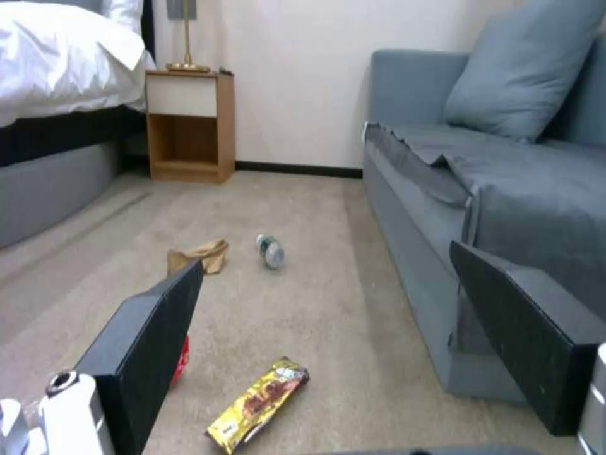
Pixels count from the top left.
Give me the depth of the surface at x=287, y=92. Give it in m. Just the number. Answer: 1.884
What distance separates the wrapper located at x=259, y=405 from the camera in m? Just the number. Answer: 0.519
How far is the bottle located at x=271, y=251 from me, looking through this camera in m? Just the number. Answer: 0.910
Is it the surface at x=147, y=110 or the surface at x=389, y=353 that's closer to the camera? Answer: surface at x=389, y=353
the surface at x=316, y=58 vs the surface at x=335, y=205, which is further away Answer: surface at x=316, y=58
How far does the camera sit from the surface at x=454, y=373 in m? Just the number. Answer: 0.548
